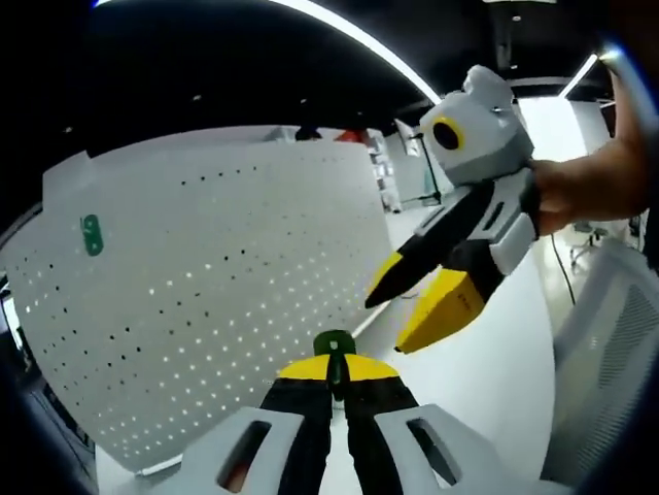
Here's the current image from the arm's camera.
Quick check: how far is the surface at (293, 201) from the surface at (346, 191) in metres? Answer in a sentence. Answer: My estimate is 0.13 m.
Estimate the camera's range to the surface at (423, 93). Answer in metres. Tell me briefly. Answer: Around 2.92 m.
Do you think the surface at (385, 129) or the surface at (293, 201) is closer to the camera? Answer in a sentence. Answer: The nearer one is the surface at (293, 201).
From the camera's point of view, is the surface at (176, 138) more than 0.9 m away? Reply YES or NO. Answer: YES
